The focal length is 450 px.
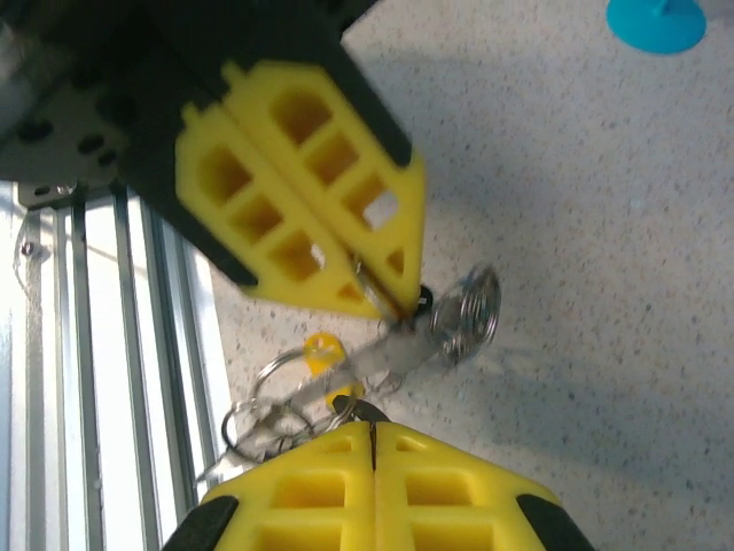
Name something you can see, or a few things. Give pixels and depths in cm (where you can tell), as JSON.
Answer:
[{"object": "coiled silver ring", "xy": [470, 308]}, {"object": "keys", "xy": [321, 348], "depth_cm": 26.6}]

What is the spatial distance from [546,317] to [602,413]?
61mm

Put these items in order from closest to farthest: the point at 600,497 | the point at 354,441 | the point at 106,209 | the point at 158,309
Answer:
the point at 354,441, the point at 600,497, the point at 158,309, the point at 106,209

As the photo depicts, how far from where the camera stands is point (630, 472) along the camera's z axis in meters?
0.24

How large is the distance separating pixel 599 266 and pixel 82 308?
12.89 inches

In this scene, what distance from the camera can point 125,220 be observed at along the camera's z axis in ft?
1.00

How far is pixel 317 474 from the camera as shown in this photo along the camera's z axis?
2.79 inches

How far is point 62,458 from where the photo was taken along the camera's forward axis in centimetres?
25.0

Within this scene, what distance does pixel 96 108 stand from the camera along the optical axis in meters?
0.09

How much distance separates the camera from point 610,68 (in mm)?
336

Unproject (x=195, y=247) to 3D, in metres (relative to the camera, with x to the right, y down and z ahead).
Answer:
(-0.038, -0.007, 0.098)

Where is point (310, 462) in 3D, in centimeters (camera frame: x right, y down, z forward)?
(-1.0, 3.0, 7.3)

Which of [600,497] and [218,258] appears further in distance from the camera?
[600,497]

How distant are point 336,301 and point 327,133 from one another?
37 millimetres

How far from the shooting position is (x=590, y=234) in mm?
287

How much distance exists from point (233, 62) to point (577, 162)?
0.28 meters

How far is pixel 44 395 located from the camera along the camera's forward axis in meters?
0.26

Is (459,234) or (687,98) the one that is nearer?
(459,234)
